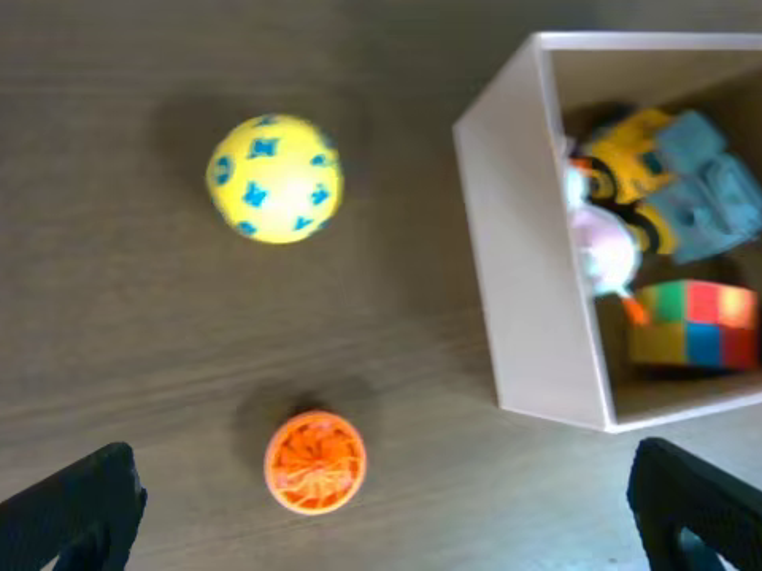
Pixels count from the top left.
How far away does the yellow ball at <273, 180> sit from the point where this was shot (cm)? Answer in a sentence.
Relative to the camera, the yellow ball at <273, 180> sits at a depth of 24.3 centimetres.
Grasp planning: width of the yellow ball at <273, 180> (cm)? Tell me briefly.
The yellow ball at <273, 180> is approximately 6.3 centimetres in width.
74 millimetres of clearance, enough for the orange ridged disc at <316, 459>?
yes
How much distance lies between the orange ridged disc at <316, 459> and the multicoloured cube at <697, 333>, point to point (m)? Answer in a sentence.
Taking depth into account, the orange ridged disc at <316, 459> and the multicoloured cube at <697, 333> are 0.229 metres apart.
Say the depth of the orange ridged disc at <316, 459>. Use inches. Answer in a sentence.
The orange ridged disc at <316, 459> lies at roughly 10.4 inches from the camera.
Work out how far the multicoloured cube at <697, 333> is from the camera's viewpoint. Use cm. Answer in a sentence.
From the viewpoint of this photo, the multicoloured cube at <697, 333> is 30.0 centimetres away.
